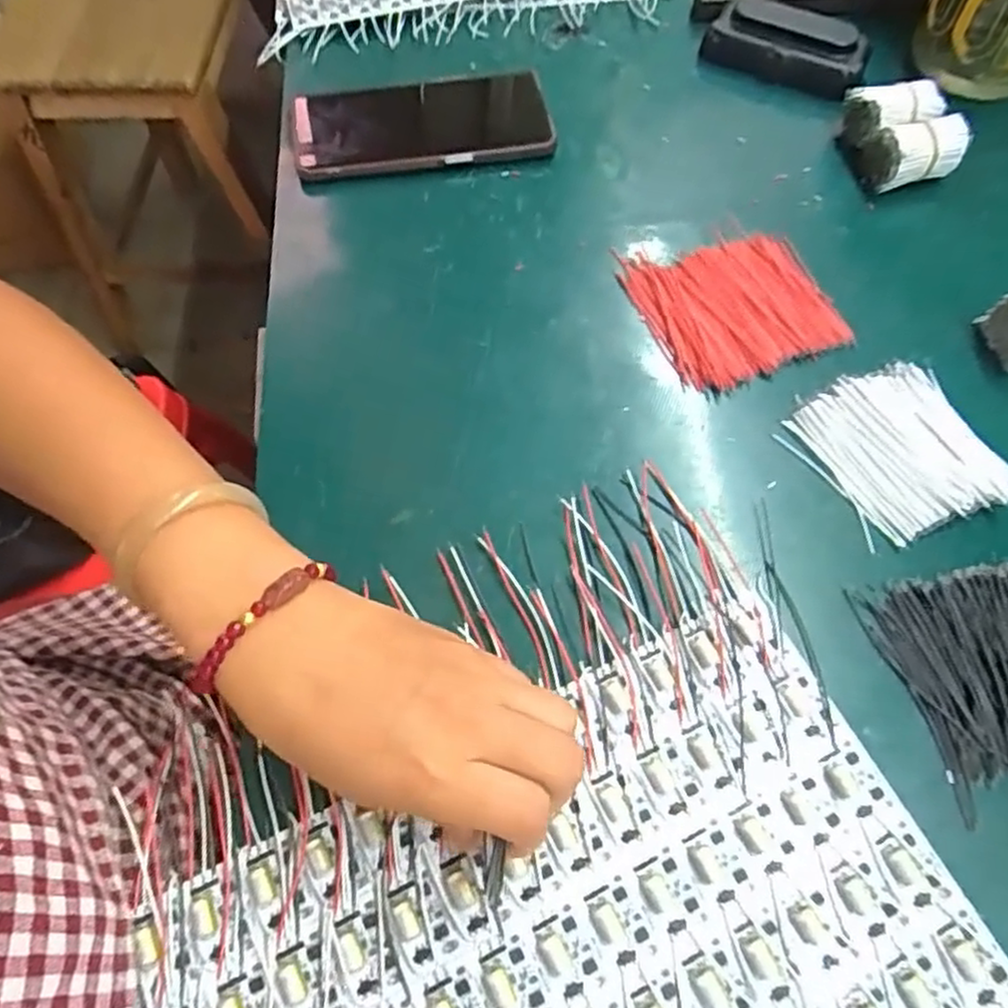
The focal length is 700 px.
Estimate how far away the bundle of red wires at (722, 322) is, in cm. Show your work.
Opposite edges: (620, 258), (851, 342)
Real size across the line of sight ≈ 13.9 cm
Size in the image = √((851 − 620)² + (342 − 258)²) = 246 px
Depth = focal length × real size ÷ size in the image = 700 × 13.9 ÷ 246 = 39.6 cm
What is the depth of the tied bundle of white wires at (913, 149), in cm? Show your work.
Opposite edges: (854, 169), (972, 137)
Real size across the line of sight ≈ 7.4 cm
Size in the image = √((972 − 854)² + (169 − 137)²) = 122 px
Depth = focal length × real size ÷ size in the image = 700 × 7.4 ÷ 122 = 42.5 cm
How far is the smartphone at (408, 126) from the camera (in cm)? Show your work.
Opposite edges: (291, 140), (548, 113)
Real size across the line of sight ≈ 16.6 cm
Size in the image = √((548 − 291)² + (140 − 113)²) = 258 px
Depth = focal length × real size ÷ size in the image = 700 × 16.6 ÷ 258 = 45.0 cm
